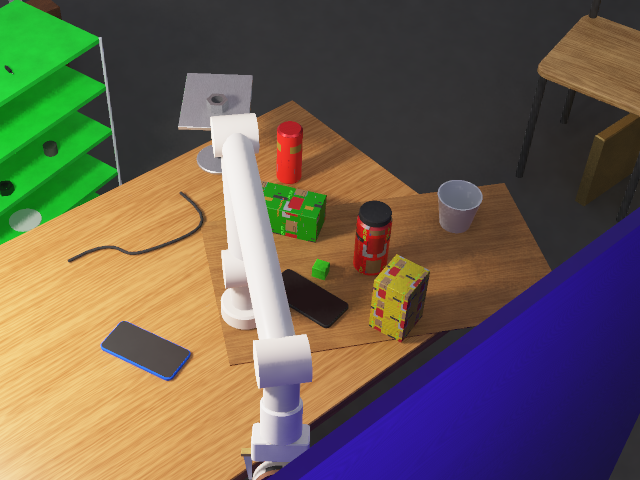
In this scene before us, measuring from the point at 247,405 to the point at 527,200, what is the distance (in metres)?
1.944

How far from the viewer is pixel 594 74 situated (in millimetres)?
3139

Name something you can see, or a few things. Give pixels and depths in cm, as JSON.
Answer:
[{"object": "box", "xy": [398, 298], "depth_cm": 172.1}, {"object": "nut", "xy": [217, 103], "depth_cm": 197.6}]

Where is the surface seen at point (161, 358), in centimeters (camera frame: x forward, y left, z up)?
(174.0, 28.0, -21.0)

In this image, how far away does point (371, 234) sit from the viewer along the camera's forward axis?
1822 mm

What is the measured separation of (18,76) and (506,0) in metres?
2.495

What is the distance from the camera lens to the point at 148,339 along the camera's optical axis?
1.769 metres

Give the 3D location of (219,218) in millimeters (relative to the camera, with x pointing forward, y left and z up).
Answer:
(2007, 205, 44)

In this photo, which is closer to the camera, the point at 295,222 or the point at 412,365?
the point at 295,222

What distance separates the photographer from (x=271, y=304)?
1418mm

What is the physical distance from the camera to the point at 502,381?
120.6cm

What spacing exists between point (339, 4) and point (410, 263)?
267.5cm

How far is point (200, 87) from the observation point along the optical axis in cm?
204.5

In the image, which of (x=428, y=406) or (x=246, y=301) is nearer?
(x=428, y=406)

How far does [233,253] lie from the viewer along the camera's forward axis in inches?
67.46

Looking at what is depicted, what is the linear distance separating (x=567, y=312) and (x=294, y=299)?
71.6 centimetres

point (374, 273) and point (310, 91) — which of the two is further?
point (310, 91)

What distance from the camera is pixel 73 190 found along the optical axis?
286.0cm
